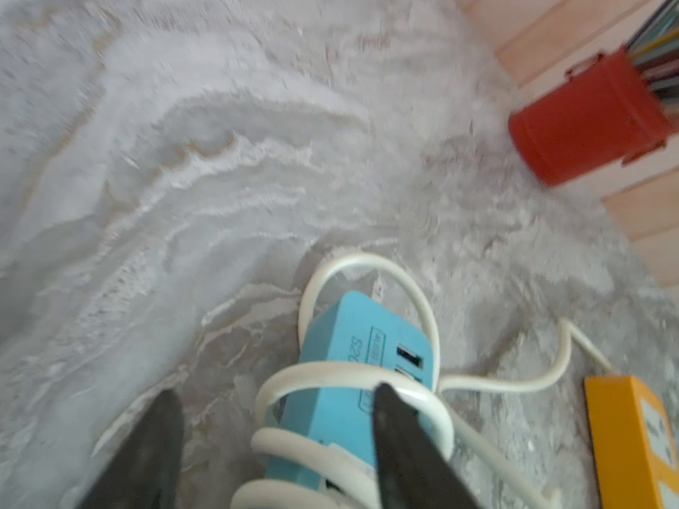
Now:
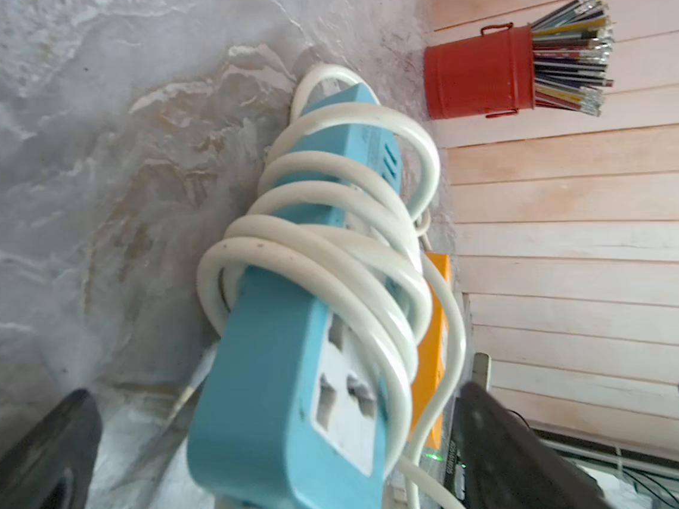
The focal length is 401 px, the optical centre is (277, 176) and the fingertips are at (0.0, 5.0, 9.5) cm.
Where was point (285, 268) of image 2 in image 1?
out of view
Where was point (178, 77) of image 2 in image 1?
[144, 387]
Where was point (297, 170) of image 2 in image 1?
[264, 453]
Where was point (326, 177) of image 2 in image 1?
[284, 467]
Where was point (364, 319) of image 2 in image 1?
out of view
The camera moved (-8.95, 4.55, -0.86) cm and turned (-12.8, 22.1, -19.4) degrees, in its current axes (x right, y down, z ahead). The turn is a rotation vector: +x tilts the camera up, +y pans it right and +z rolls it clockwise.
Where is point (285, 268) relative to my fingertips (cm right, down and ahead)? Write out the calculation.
In image 1: out of view, so can't triangulate
Depth by eye ≈ 9.8 cm
Right of the camera = (x − centre x) × depth / focal length = (285 − 277) × 9.8 / 401 = 0.2 cm
Down from the camera = (y − centre y) × depth / focal length = (268 − 176) × 9.8 / 401 = 2.2 cm
From the fingertips = (right, down, depth) − fingertips = (0.2, 2.2, 9.8) − (0.0, 5.0, 9.5) = (0.2, -2.8, 0.3) cm
Between the fingers? no
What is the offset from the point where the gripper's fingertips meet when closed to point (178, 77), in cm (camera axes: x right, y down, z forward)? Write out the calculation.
In image 1: (144, 387)
Lens distortion: small
Without the rotation = (144, 387) rotated by (12.8, -22.1, 19.4) degrees = (-106, 231)
Disparity in x = -106 − 178 = -284 px
Pixels from centre = -106 − 277 = -383 px
Depth = (focal length × move right − pixels from centre × move ahead) / disparity = (401 × (-8.95) − (-383) × (-0.86)) / (-284) = (-3588.95 − 329.38) / (-284) = -3918.33 / (-284) = 13.8 cm
Right of the camera ≈ -3.4 cm
Down from the camera ≈ -3.2 cm
From the fingertips = (right, down, depth) − fingertips = (-3.4, -3.2, 13.8) − (0.0, 5.0, 9.5) = (-3.4, -8.2, 4.3) cm
Between the fingers? no
